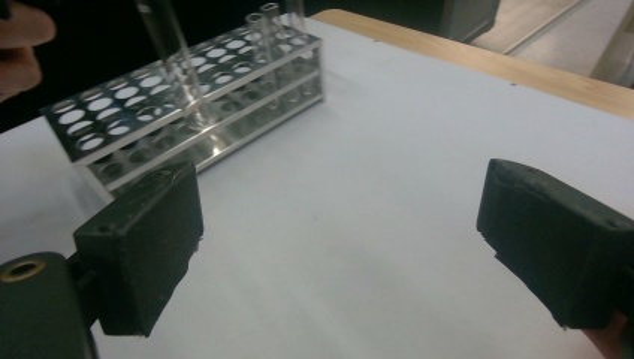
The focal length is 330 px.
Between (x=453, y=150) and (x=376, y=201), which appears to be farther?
(x=453, y=150)

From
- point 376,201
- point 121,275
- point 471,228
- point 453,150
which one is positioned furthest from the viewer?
point 453,150

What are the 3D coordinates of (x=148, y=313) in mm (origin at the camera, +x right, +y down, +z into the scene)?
(-36, 29, 69)

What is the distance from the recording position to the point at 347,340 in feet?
0.648

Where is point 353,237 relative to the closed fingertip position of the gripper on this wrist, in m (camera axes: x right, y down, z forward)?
(0.019, 0.038, 0.136)

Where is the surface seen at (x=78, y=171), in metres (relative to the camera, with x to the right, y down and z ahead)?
(-0.173, -0.006, 0.234)

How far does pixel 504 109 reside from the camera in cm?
33.8

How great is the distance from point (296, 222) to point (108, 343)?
0.149 metres

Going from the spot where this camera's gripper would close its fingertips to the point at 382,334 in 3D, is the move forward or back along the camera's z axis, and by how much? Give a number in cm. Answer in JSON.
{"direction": "forward", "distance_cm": 8.6}

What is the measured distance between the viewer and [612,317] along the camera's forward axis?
2.59 inches

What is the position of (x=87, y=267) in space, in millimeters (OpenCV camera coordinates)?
(-44, 17, 62)

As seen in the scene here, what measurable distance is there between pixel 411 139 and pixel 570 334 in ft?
0.627

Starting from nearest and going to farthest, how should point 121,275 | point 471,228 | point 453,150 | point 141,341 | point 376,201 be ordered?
1. point 121,275
2. point 141,341
3. point 471,228
4. point 376,201
5. point 453,150

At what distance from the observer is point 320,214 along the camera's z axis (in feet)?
0.872

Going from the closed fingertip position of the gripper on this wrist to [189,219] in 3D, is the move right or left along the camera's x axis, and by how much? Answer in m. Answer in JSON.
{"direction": "left", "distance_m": 0.042}

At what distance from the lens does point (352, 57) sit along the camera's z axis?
44.7 centimetres

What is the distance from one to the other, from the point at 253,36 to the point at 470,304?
278mm

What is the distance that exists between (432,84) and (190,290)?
1.094ft

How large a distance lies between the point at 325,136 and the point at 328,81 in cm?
10.7

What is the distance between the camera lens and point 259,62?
1.000ft

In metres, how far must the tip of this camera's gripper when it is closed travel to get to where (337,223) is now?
0.149

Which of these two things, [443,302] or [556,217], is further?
[443,302]

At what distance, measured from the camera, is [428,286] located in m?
0.216

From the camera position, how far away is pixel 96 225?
6.3 cm

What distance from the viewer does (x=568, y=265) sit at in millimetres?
68

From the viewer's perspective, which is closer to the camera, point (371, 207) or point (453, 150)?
point (371, 207)
